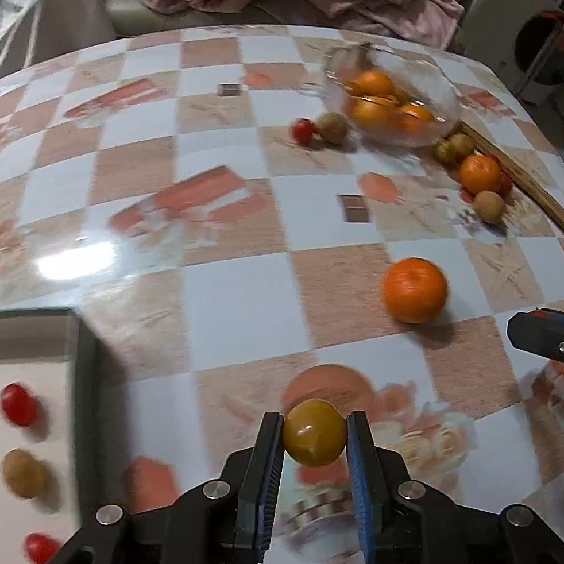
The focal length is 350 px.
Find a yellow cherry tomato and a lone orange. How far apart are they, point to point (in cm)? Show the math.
Yellow cherry tomato: at (315, 440), depth ≈ 10.9 cm
Lone orange: at (414, 290), depth ≈ 18.4 cm
Gap in the image plane ≈ 7.7 cm
Depth gap = 18.4 - 10.9 = 7.5 cm
Distance = sqrt(gap in the image plane^2 + depth gap^2) = sqrt(7.7^2 + 7.5^2) = 10.7 cm
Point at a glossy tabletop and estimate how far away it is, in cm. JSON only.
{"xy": [220, 306], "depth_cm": 19.1}
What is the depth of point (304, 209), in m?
0.226
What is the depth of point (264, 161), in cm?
23.6
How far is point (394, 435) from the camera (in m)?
0.184
